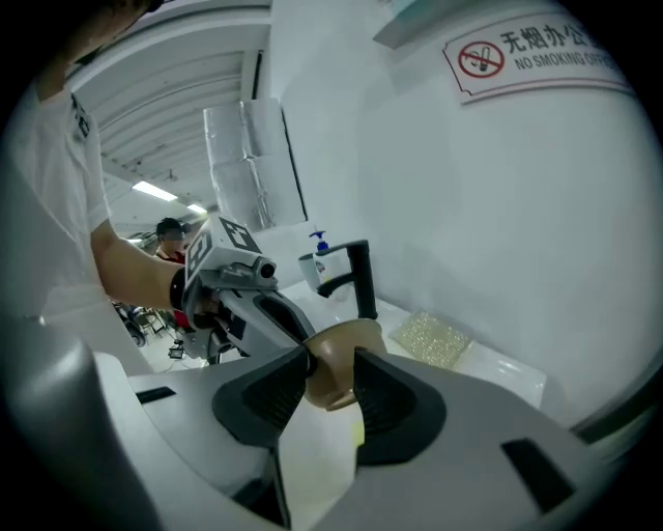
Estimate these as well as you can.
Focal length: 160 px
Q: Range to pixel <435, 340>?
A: 22.1 centimeters.
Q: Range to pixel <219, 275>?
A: 13.8 centimeters.
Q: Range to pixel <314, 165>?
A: 50.8 centimeters.
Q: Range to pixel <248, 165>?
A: 56.1 centimeters.
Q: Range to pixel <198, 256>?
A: 13.1 centimeters.
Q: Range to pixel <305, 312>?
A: 44.3 centimeters.
